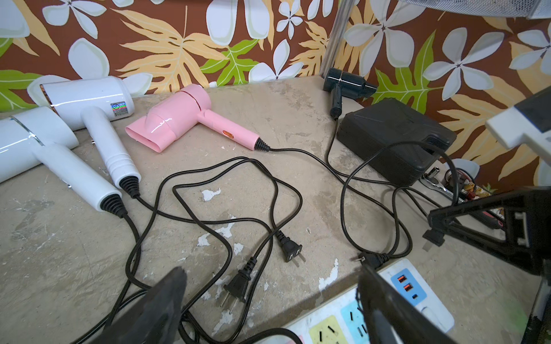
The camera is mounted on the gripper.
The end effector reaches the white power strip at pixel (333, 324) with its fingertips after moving 64 millimetres to the right, 143 millimetres down and 51 millimetres forward.
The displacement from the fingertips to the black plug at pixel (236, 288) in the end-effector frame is 43 millimetres to the left, 128 millimetres down and 78 millimetres forward.
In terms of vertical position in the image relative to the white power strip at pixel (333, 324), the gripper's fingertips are further up.
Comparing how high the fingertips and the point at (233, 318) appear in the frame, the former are higher.
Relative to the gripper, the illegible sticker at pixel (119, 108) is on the left.
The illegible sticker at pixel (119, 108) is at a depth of 369 millimetres.
